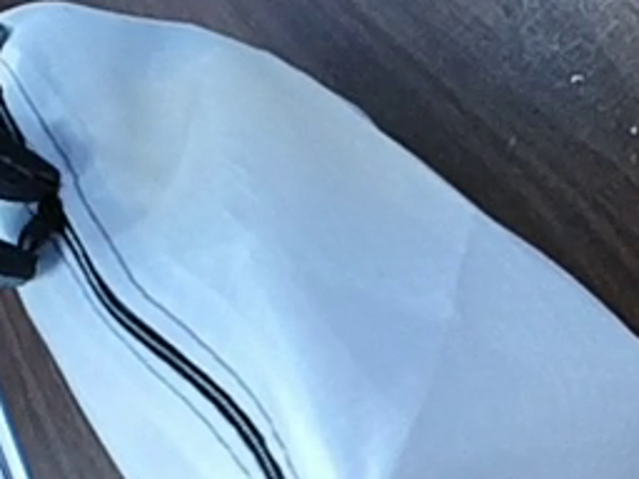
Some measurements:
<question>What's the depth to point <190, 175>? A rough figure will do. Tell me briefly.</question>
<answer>16 centimetres, roughly.</answer>
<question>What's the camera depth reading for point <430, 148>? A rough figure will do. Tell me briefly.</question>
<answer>Close to 24 centimetres.</answer>
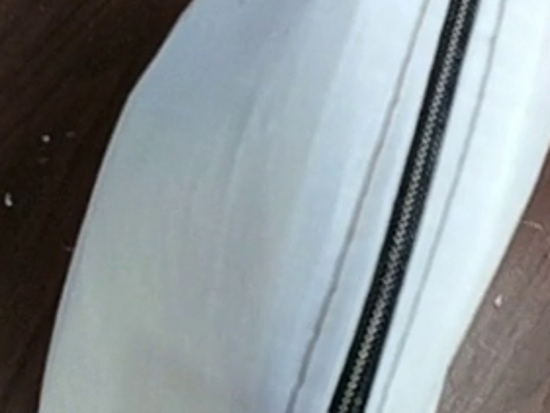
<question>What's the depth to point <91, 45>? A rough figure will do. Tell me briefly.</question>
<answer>20 centimetres, roughly.</answer>
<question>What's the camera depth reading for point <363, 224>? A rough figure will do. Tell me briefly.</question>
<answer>Close to 9 centimetres.</answer>
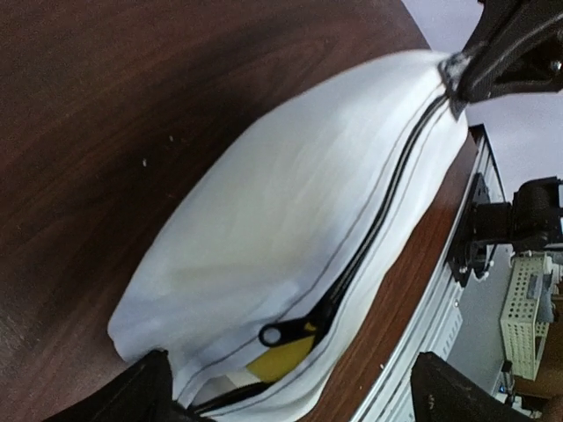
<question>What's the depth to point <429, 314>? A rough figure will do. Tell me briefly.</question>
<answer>32 centimetres, roughly.</answer>
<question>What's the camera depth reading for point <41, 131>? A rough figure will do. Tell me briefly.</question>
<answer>Close to 12 centimetres.</answer>
